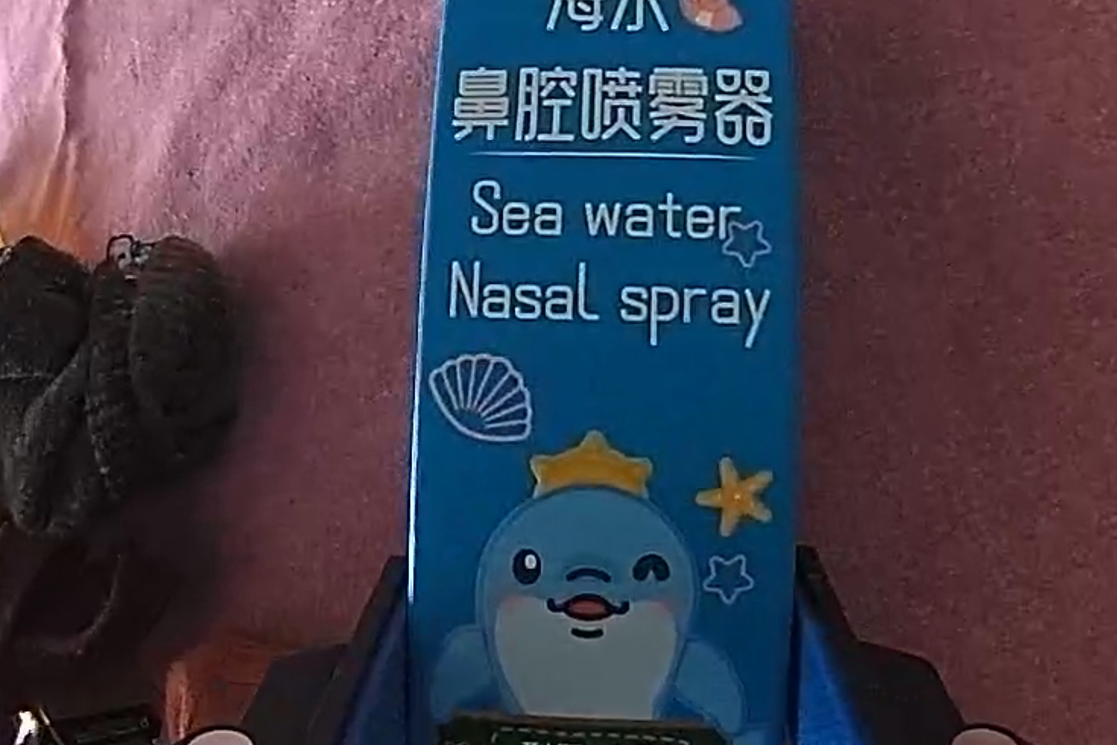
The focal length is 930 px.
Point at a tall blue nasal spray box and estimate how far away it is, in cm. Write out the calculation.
Pixel: (604, 332)
Endpoints: (413, 464), (795, 471)
Apparent size = √((795 − 413)² + (471 − 464)²) = 382 px
Real size ≈ 4.5 cm
Distance = focal length × real size ÷ apparent size = 930 × 4.5 ÷ 382 = 11.0 cm
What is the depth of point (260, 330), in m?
0.19
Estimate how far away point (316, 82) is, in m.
0.19
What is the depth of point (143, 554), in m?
0.17
